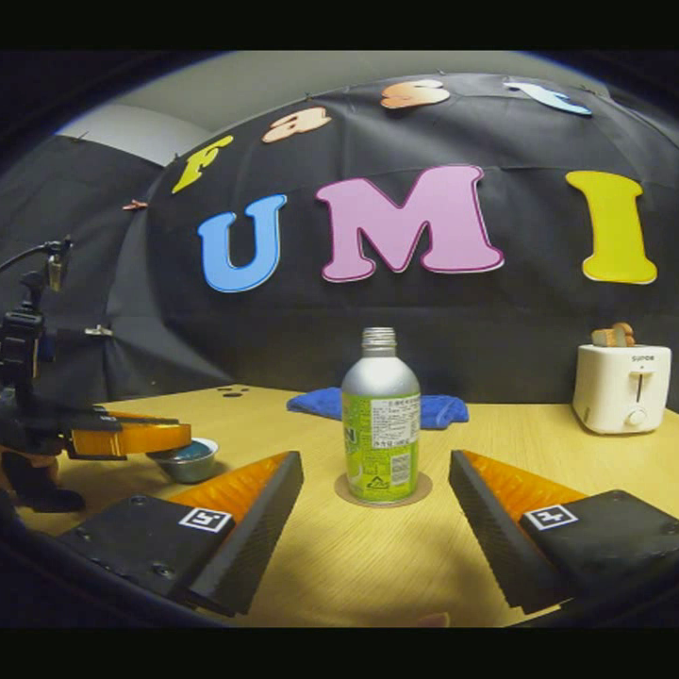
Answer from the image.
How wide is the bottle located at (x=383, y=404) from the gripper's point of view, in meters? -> around 0.064 meters
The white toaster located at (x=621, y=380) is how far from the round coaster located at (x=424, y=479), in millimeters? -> around 299 millimeters
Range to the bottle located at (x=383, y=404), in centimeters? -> around 22.7 centimeters
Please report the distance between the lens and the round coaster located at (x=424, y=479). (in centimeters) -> around 28.8 centimeters
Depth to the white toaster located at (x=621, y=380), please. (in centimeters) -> around 30.0 centimeters
